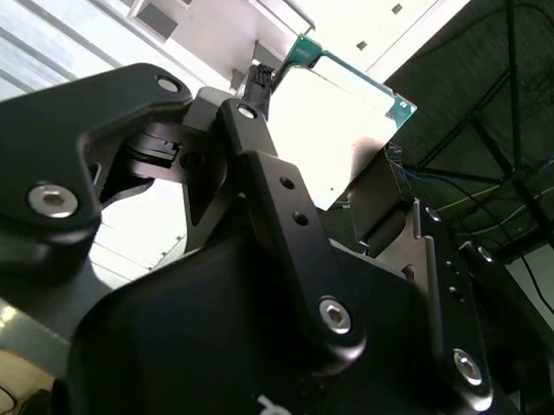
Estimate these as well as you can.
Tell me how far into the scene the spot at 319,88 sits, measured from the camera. I'd say 13.7 cm.
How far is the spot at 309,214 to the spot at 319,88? Straight line: 6.4 cm.
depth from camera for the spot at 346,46 The spot at 346,46 sits about 36.4 cm away.
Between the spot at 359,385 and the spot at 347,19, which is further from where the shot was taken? Farther: the spot at 347,19
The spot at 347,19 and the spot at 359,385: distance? Somewhere around 34.1 cm.
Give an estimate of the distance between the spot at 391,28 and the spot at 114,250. roughly 42.6 cm
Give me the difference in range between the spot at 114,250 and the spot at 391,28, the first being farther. Just about 19.2 cm.
